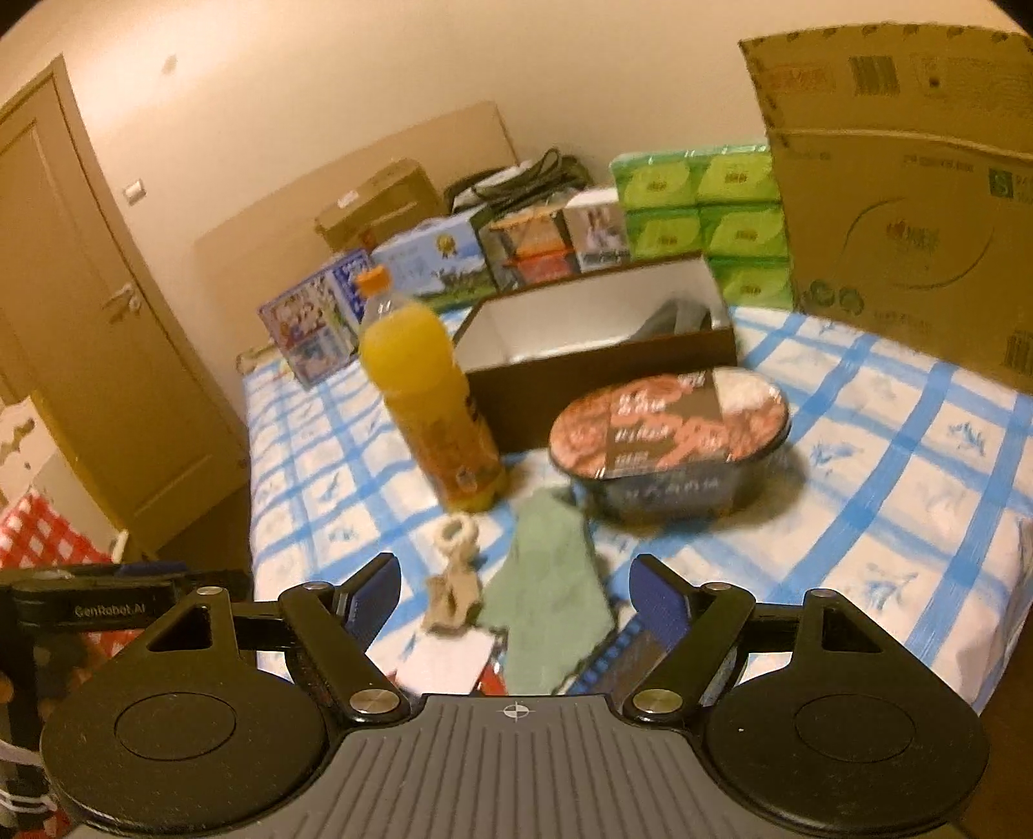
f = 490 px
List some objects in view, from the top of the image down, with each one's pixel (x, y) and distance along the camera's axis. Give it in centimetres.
small cardboard box: [401, 195], 151.4 cm
small cardboard box: [594, 219], 77.2 cm
green tissue pack: [728, 230], 60.8 cm
green tissue pack: [657, 233], 68.7 cm
small cardboard box: [441, 261], 101.8 cm
green tissue pack: [765, 283], 61.8 cm
orange juice bottle: [407, 352], 42.7 cm
brown open box: [525, 354], 77.2 cm
oval food container: [662, 447], 37.4 cm
beige toy: [452, 594], 41.0 cm
green cloth: [549, 596], 34.7 cm
white card: [436, 663], 38.6 cm

